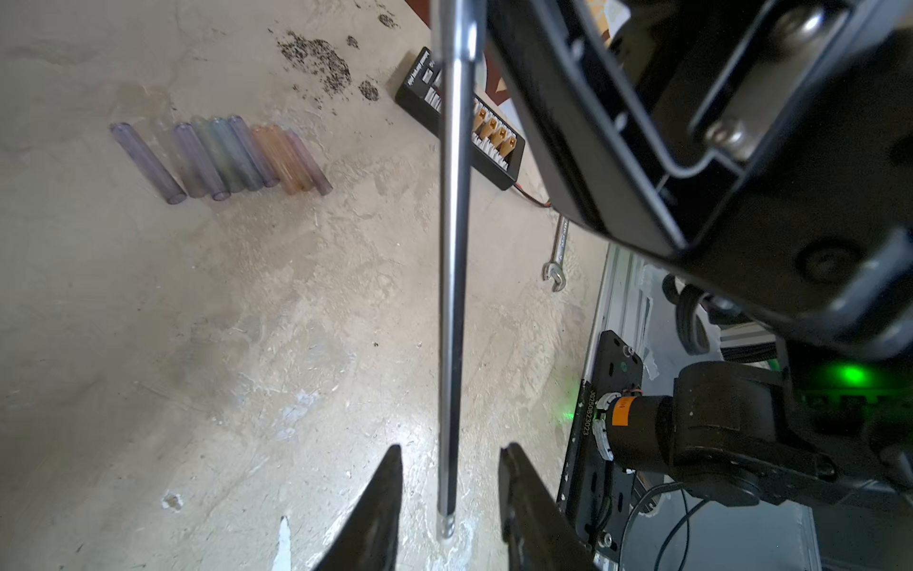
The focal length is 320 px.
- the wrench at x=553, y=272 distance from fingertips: 0.291 m
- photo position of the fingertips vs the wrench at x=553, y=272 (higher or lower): lower
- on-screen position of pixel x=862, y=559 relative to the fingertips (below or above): below
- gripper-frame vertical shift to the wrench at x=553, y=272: down: 0.064 m
